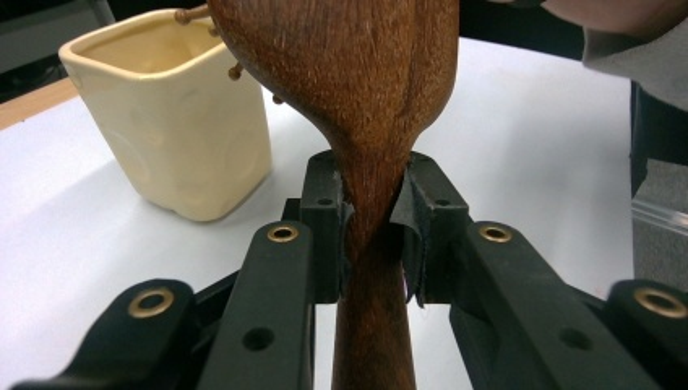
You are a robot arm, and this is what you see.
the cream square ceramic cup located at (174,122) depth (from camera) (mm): 178
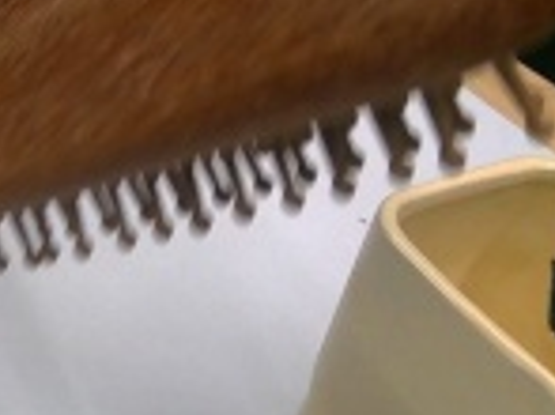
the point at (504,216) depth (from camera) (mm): 266
